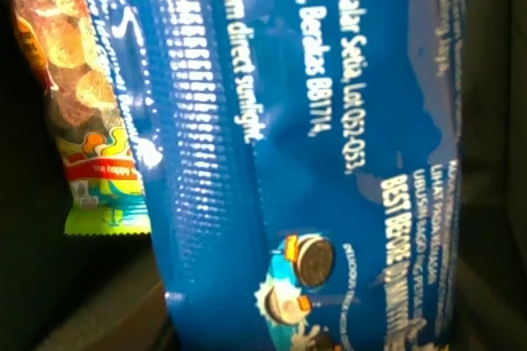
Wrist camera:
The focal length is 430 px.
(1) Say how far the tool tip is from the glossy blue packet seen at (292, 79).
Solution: 5.7 cm
